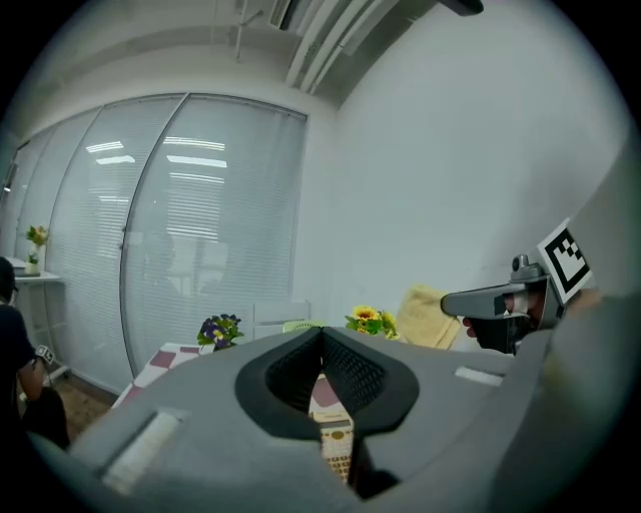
What distance is the spot at pixel (292, 158) from the camera at? No need to be exact. Answer: approximately 100 centimeters
What distance is the spot at pixel (399, 194) from the camera at? No need to be exact. Answer: approximately 57 centimeters
What distance is the spot at pixel (373, 268) from the camera at? No need to be exact. Answer: approximately 67 centimeters
What distance is the spot at pixel (325, 115) from the camera at? No need to be exact. Answer: approximately 114 centimeters
